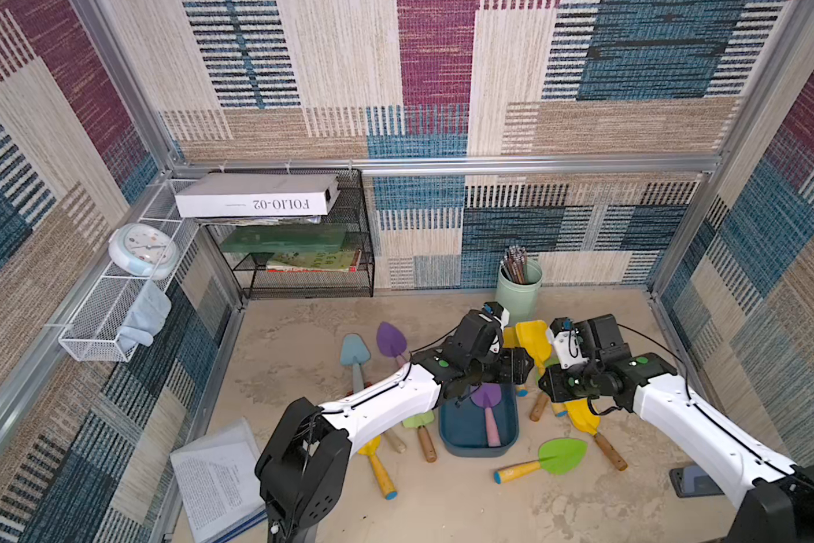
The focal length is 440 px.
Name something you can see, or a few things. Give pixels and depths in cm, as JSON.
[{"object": "colourful book on shelf", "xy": [347, 262], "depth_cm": 102.3}, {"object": "black wire shelf rack", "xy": [330, 255], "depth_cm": 104.4}, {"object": "colored pencils bundle", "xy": [515, 261], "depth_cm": 105.2}, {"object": "green book on shelf", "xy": [240, 238], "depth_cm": 103.0}, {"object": "white folio box", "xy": [234, 194], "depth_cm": 81.3}, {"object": "green trowel yellow handle", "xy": [557, 455], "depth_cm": 93.0}]
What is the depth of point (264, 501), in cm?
54.1
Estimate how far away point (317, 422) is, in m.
0.523
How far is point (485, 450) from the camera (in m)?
0.907
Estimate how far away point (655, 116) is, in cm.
89.9
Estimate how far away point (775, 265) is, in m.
0.843
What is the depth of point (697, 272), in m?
1.094
